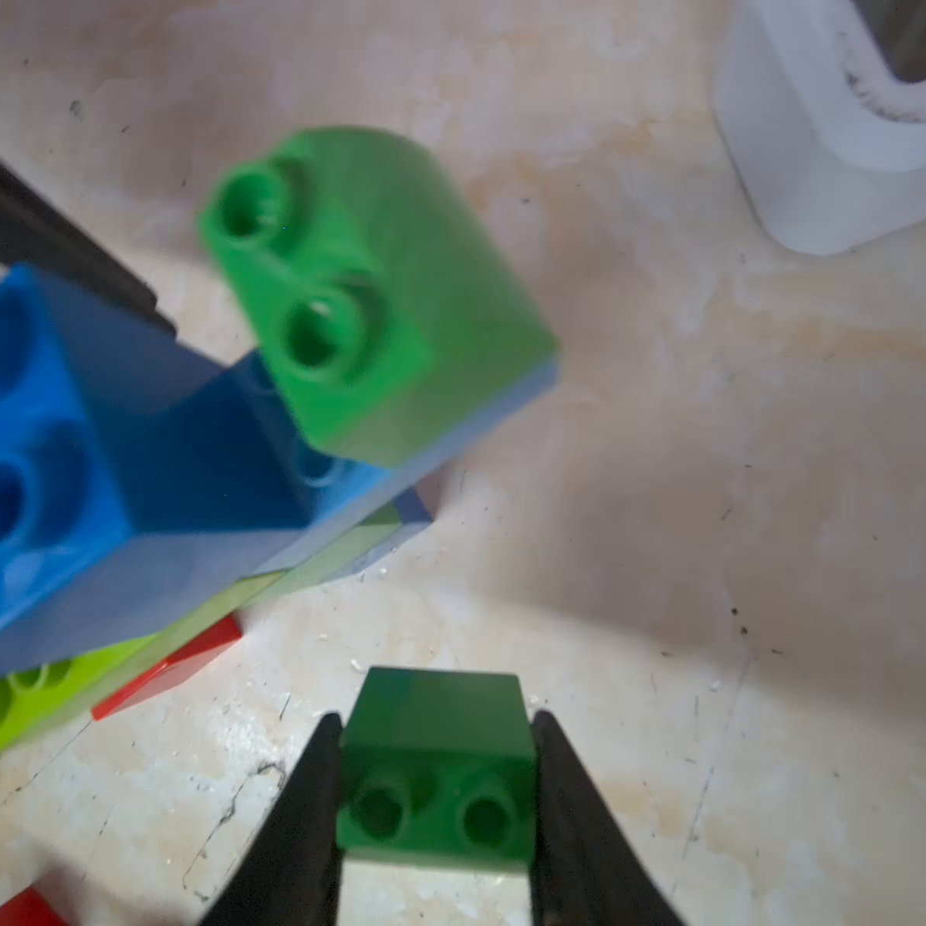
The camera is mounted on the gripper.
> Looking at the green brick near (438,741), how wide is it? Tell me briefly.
The green brick near (438,741): about 30mm.
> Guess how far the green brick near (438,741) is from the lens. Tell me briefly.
Depth: 84mm.
